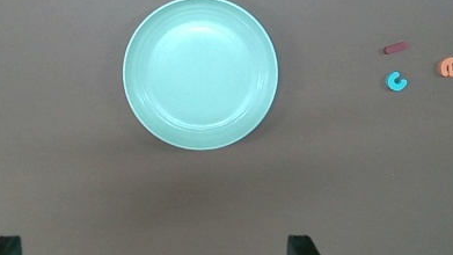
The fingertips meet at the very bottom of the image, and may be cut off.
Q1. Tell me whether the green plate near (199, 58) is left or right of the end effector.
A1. Right.

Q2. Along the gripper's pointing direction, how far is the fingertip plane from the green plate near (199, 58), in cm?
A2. ~43.1 centimetres.

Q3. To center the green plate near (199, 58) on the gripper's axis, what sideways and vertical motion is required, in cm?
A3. 3.0 centimetres right and 4.7 centimetres up.

